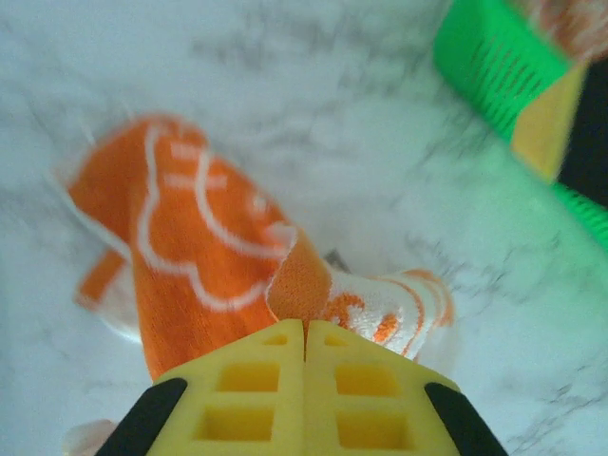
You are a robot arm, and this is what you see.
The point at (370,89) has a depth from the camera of 304 millimetres.
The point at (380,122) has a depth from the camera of 299 millimetres.
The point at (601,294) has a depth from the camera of 312 millimetres.
